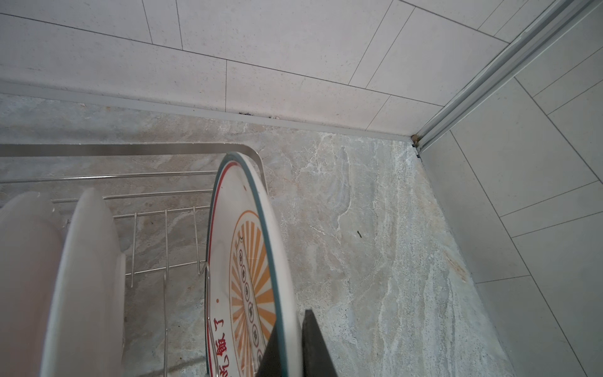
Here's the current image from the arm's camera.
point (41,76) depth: 11.9 inches
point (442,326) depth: 12.4 inches
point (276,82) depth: 14.3 inches
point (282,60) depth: 13.1 inches
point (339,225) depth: 13.3 inches
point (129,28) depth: 10.7 inches
